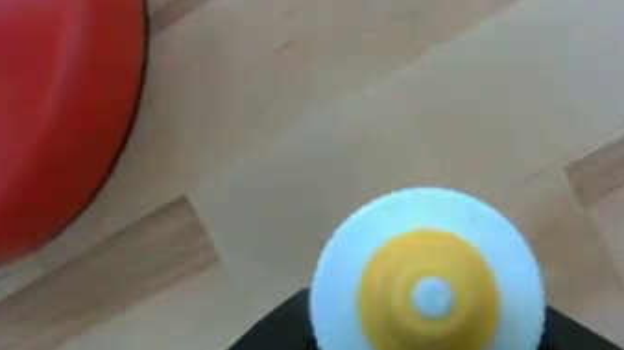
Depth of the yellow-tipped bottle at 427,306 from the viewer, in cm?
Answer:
7.4 cm
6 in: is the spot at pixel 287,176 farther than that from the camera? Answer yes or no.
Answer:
yes
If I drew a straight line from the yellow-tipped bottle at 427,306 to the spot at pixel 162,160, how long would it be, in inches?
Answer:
5.6 in
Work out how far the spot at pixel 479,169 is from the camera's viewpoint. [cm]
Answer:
18.1 cm
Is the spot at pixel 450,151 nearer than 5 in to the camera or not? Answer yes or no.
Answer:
no
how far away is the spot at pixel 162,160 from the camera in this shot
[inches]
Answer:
7.9 in
